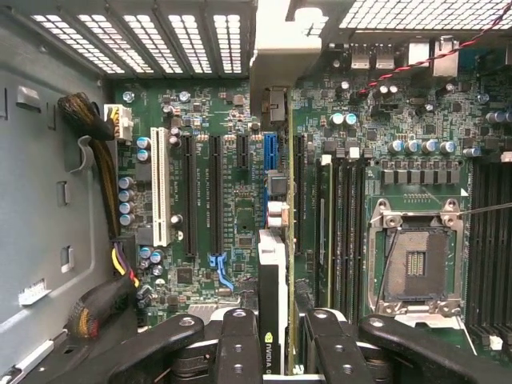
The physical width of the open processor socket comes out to 0.077 m.
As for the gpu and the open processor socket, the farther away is the open processor socket.
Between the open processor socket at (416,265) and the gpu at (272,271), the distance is 0.175 m.
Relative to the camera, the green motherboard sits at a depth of 0.236 m.
